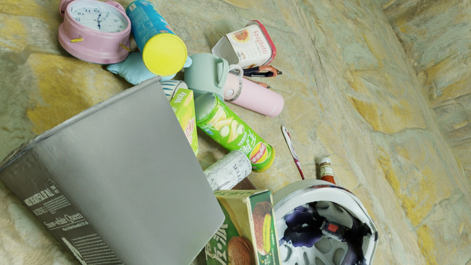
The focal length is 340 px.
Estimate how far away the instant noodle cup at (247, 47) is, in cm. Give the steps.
Edges: (213, 53), (264, 26)
Real size across the line of sight: about 14.6 cm
Size in pixels = sqrt((264 - 213)^2 + (53 - 26)^2) = 58 px
Depth = focal length * real size / size in pixels = 340 * 14.6 / 58 = 85.6 cm
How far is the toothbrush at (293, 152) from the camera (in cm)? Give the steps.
Edges: (282, 125), (304, 179)
Real size across the line of sight: about 15.5 cm
Size in pixels = sqrt((304 - 282)^2 + (179 - 125)^2) = 58 px
Depth = focal length * real size / size in pixels = 340 * 15.5 / 58 = 90.9 cm
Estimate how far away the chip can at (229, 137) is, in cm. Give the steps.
Edges: (195, 98), (268, 168)
Real size across the line of sight: about 20.7 cm
Size in pixels = sqrt((268 - 195)^2 + (168 - 98)^2) = 101 px
Depth = focal length * real size / size in pixels = 340 * 20.7 / 101 = 69.7 cm
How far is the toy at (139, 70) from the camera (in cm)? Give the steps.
Edges: (106, 67), (192, 61)
Real size across the line of sight: about 16.5 cm
Size in pixels = sqrt((192 - 106)^2 + (67 - 61)^2) = 86 px
Depth = focal length * real size / size in pixels = 340 * 16.5 / 86 = 65.2 cm
